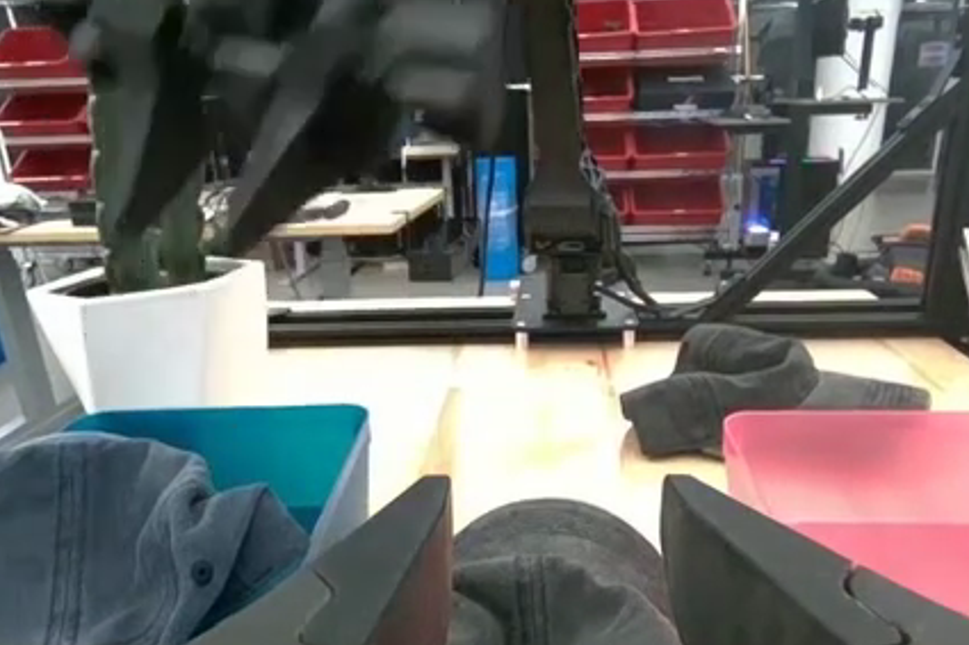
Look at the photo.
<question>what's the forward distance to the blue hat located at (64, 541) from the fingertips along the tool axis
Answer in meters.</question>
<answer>Approx. 0.180 m</answer>
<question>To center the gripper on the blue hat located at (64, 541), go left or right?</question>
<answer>Left</answer>
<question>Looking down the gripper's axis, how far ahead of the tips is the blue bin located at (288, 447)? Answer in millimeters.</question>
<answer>Approx. 323 mm</answer>
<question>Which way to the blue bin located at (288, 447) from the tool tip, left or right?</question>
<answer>Left</answer>
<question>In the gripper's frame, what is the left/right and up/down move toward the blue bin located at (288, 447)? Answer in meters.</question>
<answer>0.140 m left and 0.138 m down</answer>
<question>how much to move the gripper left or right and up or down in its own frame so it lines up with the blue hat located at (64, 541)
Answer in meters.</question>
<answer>0.198 m left and 0.117 m down</answer>
